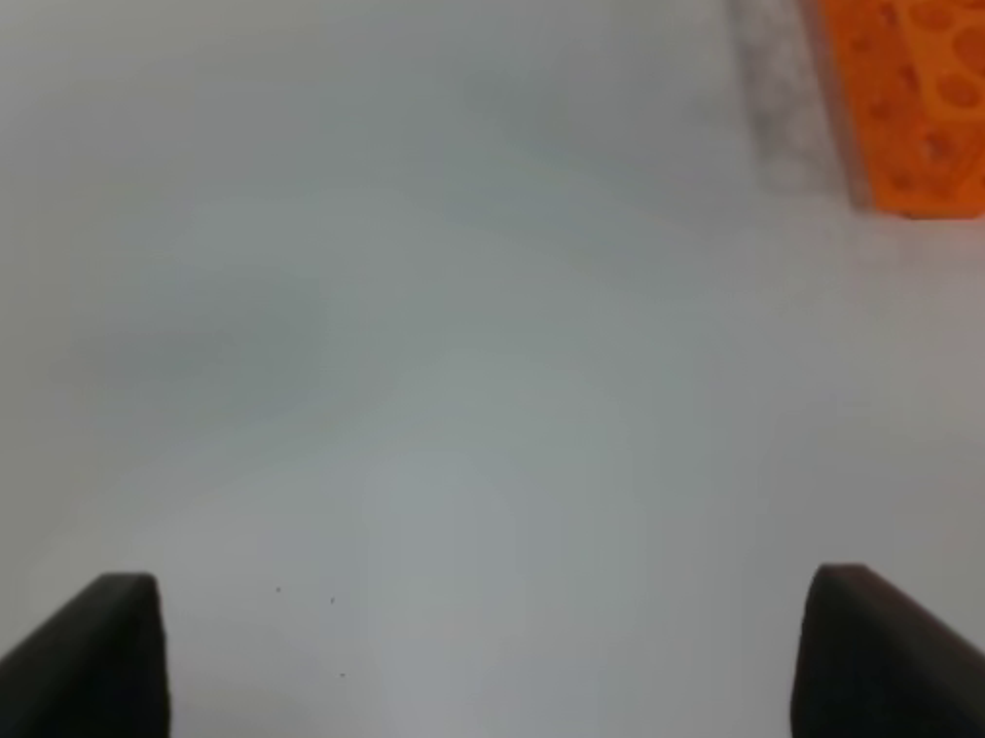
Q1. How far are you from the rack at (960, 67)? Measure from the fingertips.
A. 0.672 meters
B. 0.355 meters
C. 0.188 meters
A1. B

